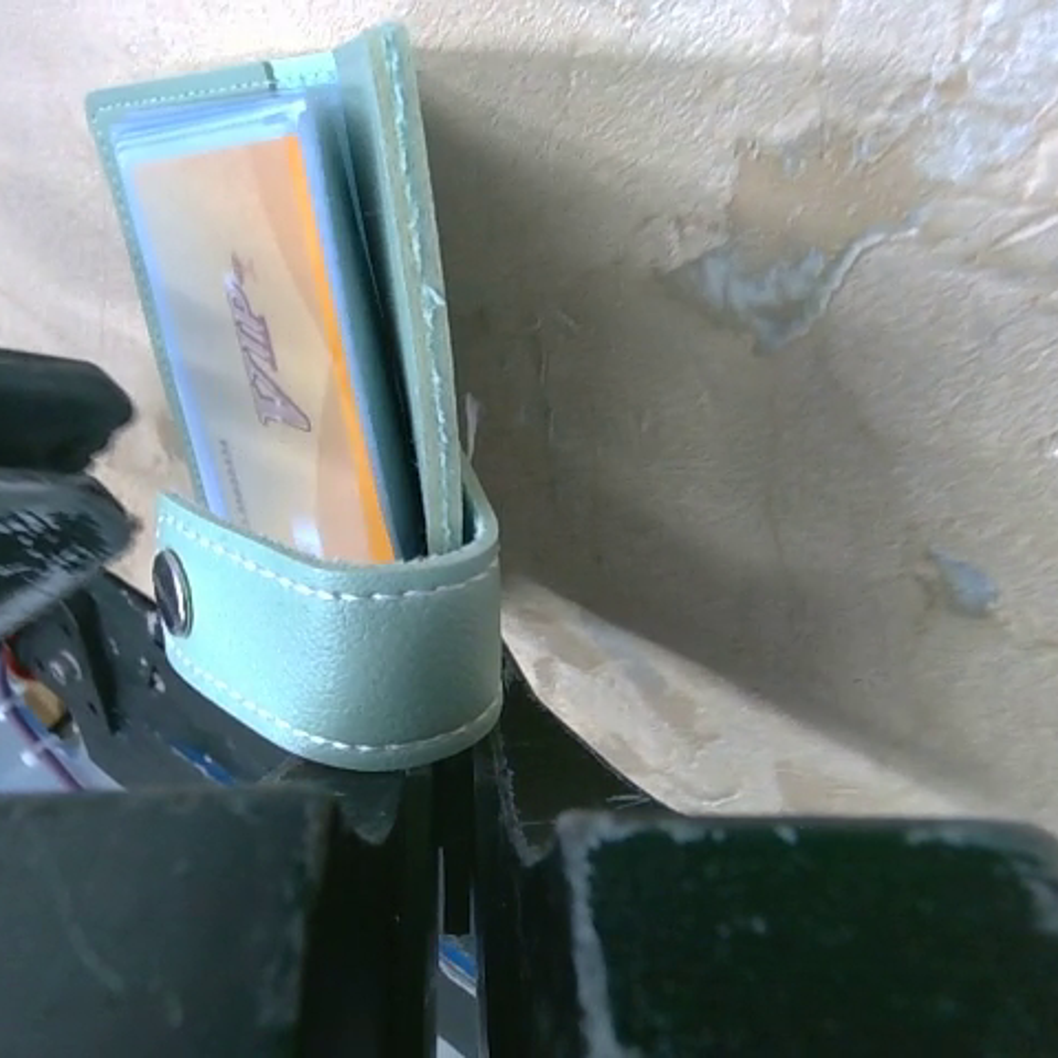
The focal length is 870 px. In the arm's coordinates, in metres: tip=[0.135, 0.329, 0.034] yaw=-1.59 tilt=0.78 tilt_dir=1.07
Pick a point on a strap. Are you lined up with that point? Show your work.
Strap: at (362, 666)
Going straight down, the gripper lands at: (538, 588)
Offset right in the picture ≈ 0.029 m (measured in the arm's xy plane; from this camera angle, the point appears left of the landing spot)
Offset up in the picture ≈ 0.041 m (measured in the arm's xy plane; from this camera angle, the point appears below the landing spot)
Picture right, in the arm's axes = (cos(yaw), sin(yaw)) = (cos(-1.59), sin(-1.59)) = (-0.019, -1.000)
Picture up, in the arm's axes = (-sin(yaw), cos(yaw)) = (1.000, -0.019)
Move = offset right · picture right + offset up · picture up = 0.029 · (-0.019, -1.000) + 0.041 · (1.000, -0.019) = (0.040, -0.030) m
Goal = tip + move = (0.135, 0.329) + (0.040, -0.030) = (0.175, 0.299) m
Length of the move = √(0.040² + (-0.030)²) = 0.050 m
Lined up (within 0.02 m)? 0.050 ≥ 0.02, so no
